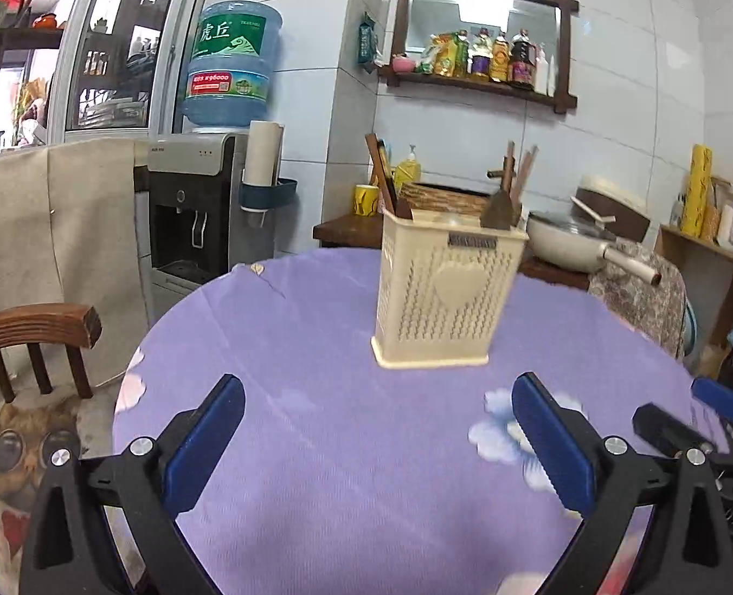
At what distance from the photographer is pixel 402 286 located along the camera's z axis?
306 mm

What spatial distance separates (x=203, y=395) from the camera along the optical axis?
10.45 inches

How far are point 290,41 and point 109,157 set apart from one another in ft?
2.129

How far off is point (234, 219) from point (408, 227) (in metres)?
0.680

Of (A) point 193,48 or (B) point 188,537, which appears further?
(A) point 193,48

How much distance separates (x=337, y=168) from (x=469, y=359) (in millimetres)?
830

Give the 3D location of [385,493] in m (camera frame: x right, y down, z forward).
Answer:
(0.012, 0.136, 0.202)

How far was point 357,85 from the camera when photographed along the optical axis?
3.146 feet

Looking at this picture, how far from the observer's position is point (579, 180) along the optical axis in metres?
1.045

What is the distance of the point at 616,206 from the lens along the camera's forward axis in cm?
82.6

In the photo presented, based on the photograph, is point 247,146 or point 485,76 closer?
point 247,146

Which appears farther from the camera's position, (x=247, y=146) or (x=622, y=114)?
(x=622, y=114)

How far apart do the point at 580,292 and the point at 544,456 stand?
639 millimetres

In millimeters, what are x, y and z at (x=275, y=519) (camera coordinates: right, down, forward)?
(-58, 141, 172)

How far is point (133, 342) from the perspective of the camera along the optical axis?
0.898 meters

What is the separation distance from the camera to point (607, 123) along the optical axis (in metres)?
0.918

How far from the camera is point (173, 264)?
3.048 ft

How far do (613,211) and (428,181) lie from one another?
0.710 meters

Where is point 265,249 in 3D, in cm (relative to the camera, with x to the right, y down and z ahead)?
(-32.2, -15.0, 102.2)

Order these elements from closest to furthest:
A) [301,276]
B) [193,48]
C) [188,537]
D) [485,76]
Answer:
[188,537], [301,276], [193,48], [485,76]

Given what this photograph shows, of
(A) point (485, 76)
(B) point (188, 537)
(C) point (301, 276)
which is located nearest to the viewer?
(B) point (188, 537)

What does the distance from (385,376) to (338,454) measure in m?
0.113

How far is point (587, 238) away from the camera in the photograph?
706 millimetres
